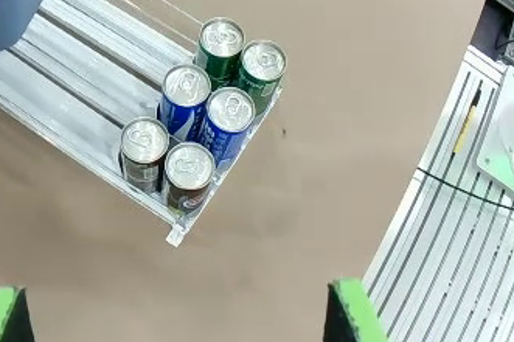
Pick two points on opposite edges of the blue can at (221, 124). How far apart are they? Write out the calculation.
Physical size ≈ 4.6 cm
Edges: (207, 118), (246, 136)
Size in pixels = √((246 − 207)² + (136 − 118)²) = 43 px
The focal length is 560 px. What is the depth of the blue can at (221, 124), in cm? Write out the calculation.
Distance = focal length × physical size / size in pixels = 560 × 4.6 / 43 = 59.9 cm
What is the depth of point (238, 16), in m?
0.802
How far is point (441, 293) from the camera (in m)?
0.792
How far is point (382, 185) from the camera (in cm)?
71.5
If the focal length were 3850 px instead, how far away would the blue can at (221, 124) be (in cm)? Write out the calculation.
Distance = focal length × physical size / size in pixels = 3850 × 4.6 / 43 = 411.9 cm
